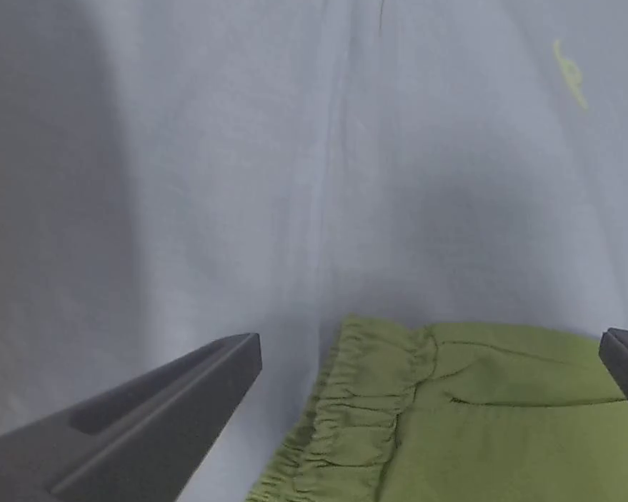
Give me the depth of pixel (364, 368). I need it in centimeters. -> 12.1
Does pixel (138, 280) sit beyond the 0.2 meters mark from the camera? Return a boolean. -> false
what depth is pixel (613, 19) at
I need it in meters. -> 0.204
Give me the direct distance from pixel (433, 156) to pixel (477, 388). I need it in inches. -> 3.8
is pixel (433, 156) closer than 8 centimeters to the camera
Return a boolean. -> false
